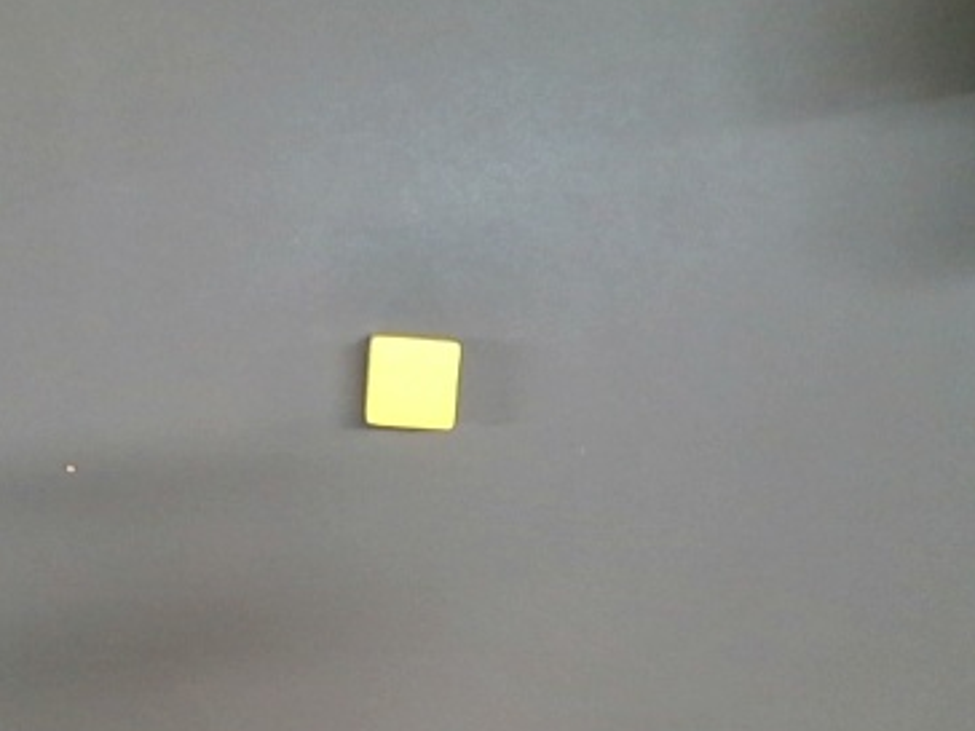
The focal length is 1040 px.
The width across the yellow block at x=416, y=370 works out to 0.05 metres.
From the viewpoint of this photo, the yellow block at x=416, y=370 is 0.57 metres away.
